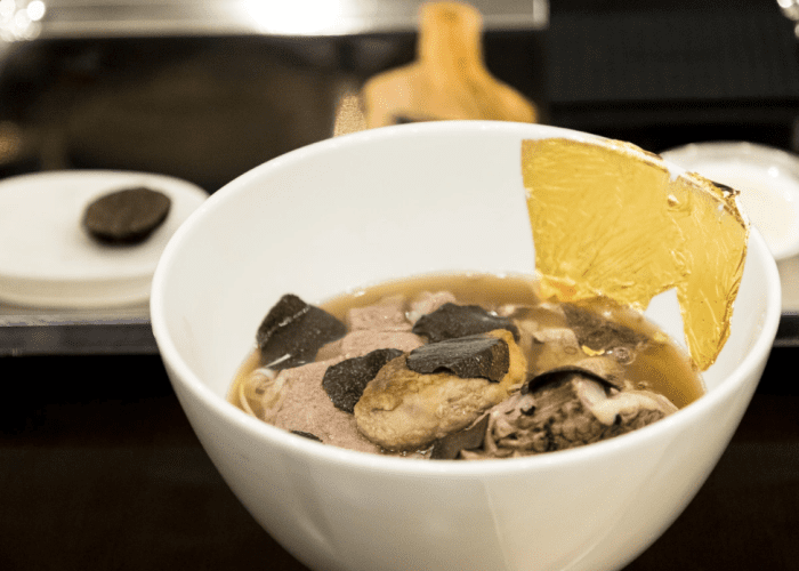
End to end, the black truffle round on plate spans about 3.9 cm.
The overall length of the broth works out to 13.7 cm.
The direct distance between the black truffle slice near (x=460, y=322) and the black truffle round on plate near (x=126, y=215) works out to 22.0 cm.
